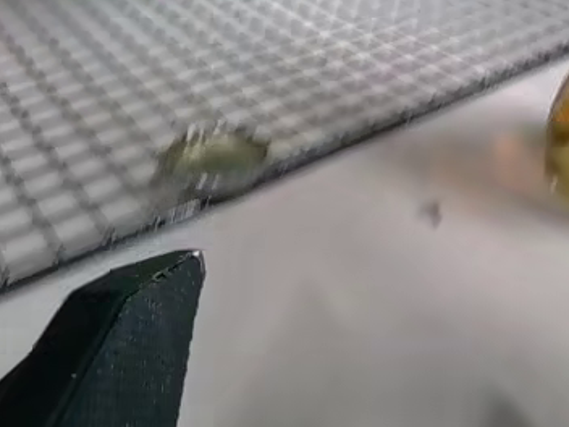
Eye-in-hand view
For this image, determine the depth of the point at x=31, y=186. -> around 17.8 centimeters
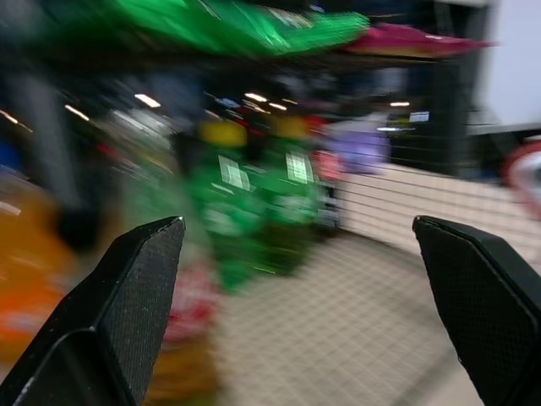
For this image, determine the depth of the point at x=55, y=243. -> around 23.5 centimeters
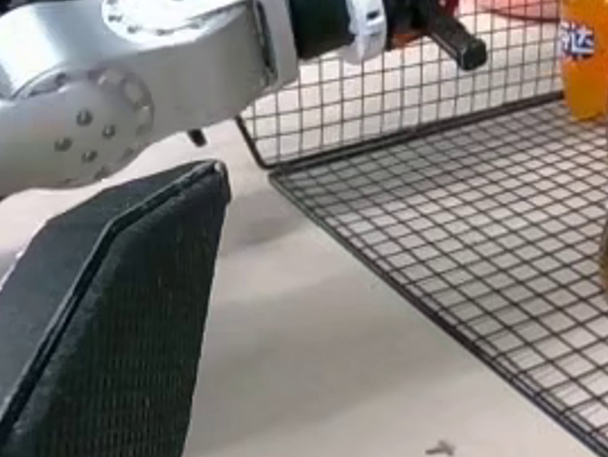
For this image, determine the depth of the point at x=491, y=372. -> around 32.4 centimeters
